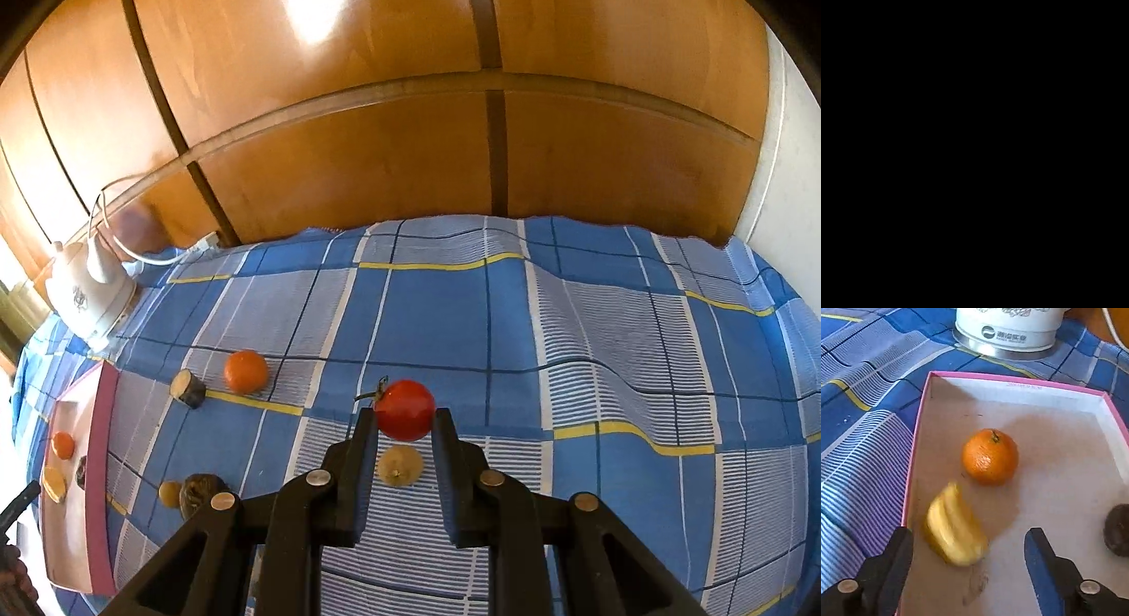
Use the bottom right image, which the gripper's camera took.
**Question:** open gripper how much for the yellow fruit seen at (955, 529)?
**Answer:** 0.033 m

**Question:** Compute the depth of the yellow fruit seen at (955, 529) in camera coordinates.
**Answer:** 0.154 m

